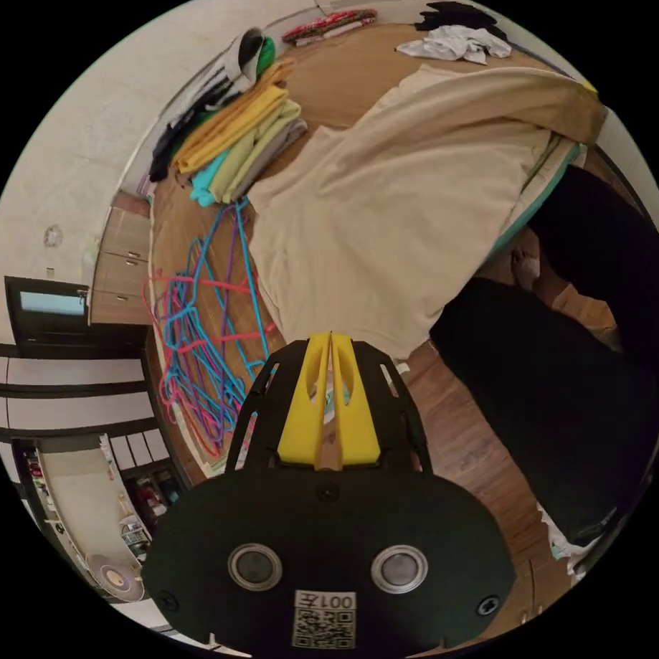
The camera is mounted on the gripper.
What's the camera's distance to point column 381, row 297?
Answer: 194 millimeters
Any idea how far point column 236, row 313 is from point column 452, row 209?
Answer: 341 millimeters
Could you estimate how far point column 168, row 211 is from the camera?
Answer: 667 millimeters
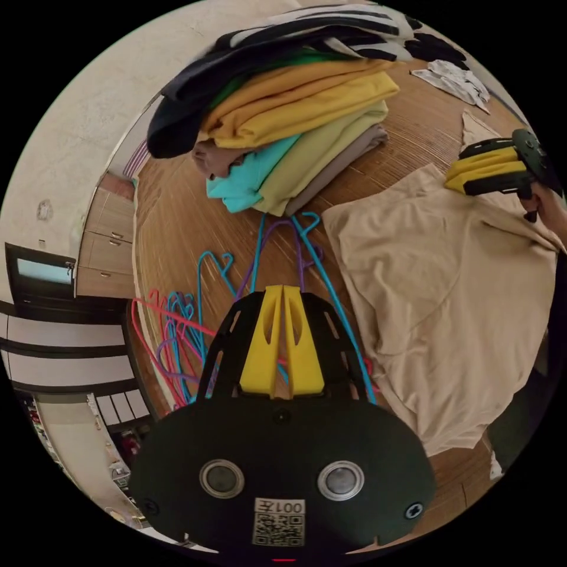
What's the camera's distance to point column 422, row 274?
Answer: 138 millimeters
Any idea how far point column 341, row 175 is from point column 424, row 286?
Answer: 187 millimeters
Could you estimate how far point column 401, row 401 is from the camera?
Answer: 130 millimeters
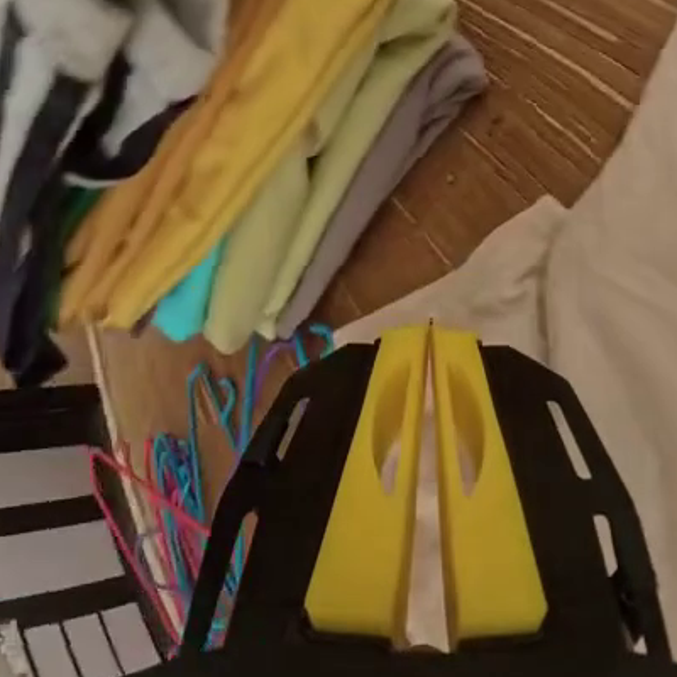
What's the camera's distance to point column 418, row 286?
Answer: 270 millimeters
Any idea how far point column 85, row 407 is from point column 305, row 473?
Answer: 3049 millimeters
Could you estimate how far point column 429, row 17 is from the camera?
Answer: 197 millimeters
